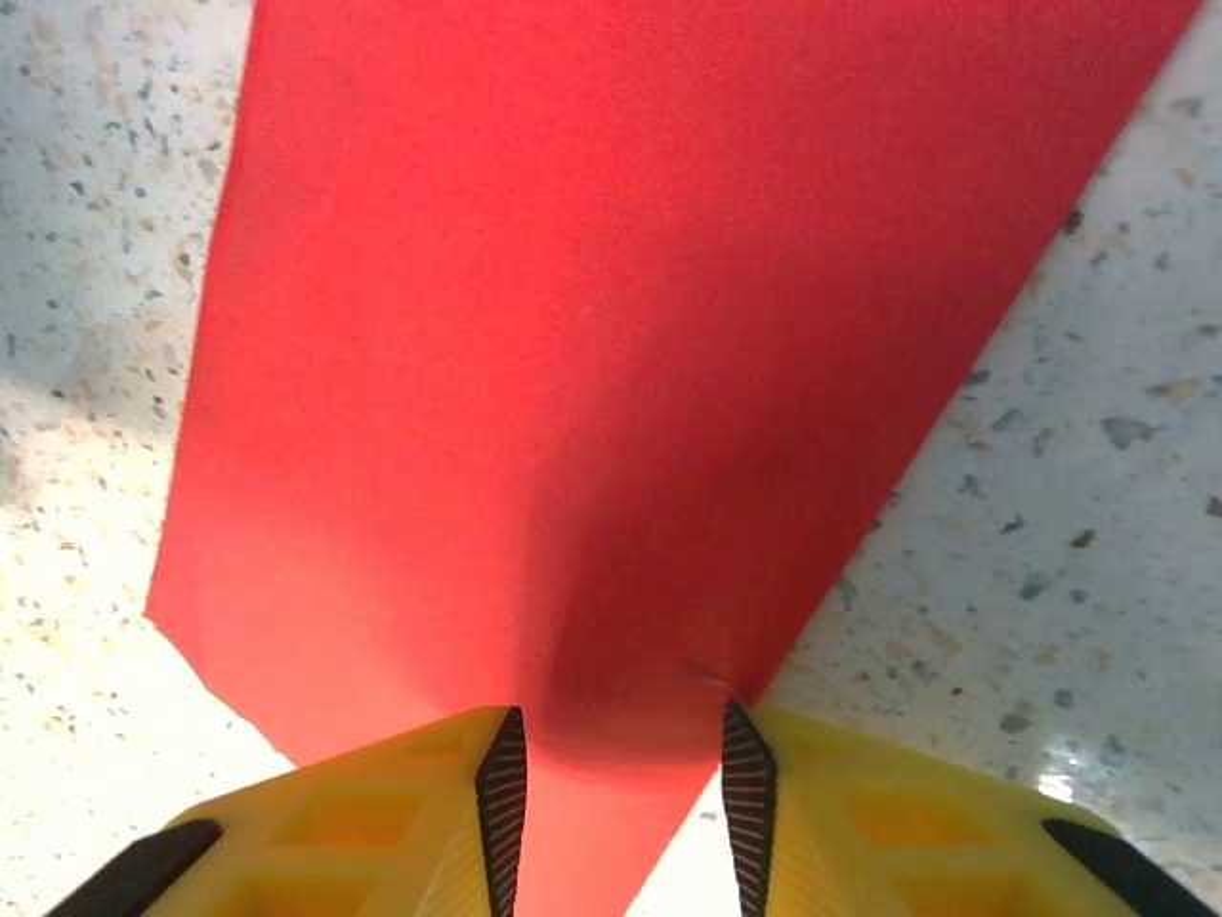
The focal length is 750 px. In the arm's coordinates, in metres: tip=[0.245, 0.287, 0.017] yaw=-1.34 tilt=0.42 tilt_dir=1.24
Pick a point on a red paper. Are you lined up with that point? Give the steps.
Red paper: pixel (631, 344)
Spot straight below the gripper: (647, 707)
Gap right in the picture: about -0.002 m
Gap up in the picture: about 0.048 m
Picture right, in the arm's axes = (cos(yaw), sin(yaw)) = (cos(-1.34), sin(-1.34)) = (0.229, -0.973)
Picture up, in the arm's axes = (-sin(yaw), cos(yaw)) = (0.973, 0.229)
Move = gap right * picture right + gap up * picture up = -0.002 * (0.229, -0.973) + 0.048 * (0.973, 0.229) = (0.046, 0.013) m
Goal = tip + move = (0.245, 0.287) + (0.046, 0.013) = (0.291, 0.300) m
Length of the move = sqrt(0.046^2 + 0.013^2) = 0.048 m
Lined up (within 0.02 m)? 0.048 >= 0.02, so no
